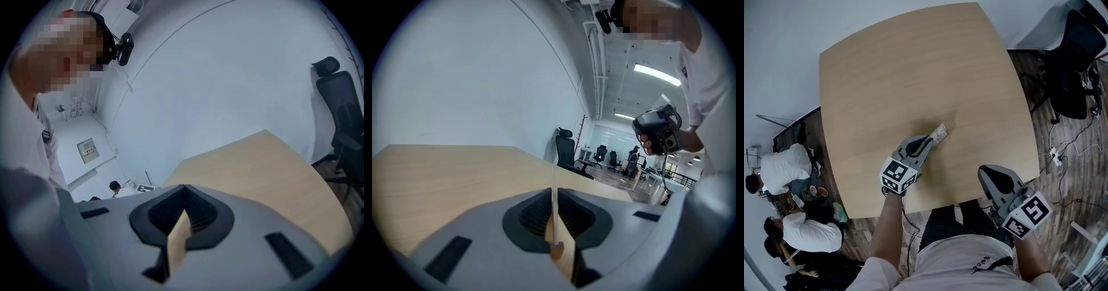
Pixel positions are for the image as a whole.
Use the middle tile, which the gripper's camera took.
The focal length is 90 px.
Q: ok so the point at (598,209) and the point at (559,100), which one is further away from the camera in this shot
Reply in plain English.
A: It's the point at (559,100).
Q: Tell me the distance from the camera to the point at (628,121). In feet, please. Reply in plain English.
A: I'd estimate 13.3 feet.
Q: The point at (563,103) vs the point at (616,198), which is nearer the lens? Reply in plain English.
A: It's the point at (616,198).
Q: What's the camera depth reading for the point at (614,116)? In feet, please. Reply in plain English.
A: About 14.3 feet.
Q: please estimate depth for the point at (561,71)
In feet, please. Reply in plain English.
A: Somewhere near 3.7 feet.
Q: Could you tell me how far apart the point at (628,121) and the point at (561,71) really are? In feet, please. Reply in plain English.
A: That's roughly 17.0 feet.
Q: Can you measure the point at (563,103) to the point at (616,198)? In feet, please. Reply in plain English.
A: Approximately 5.2 feet.
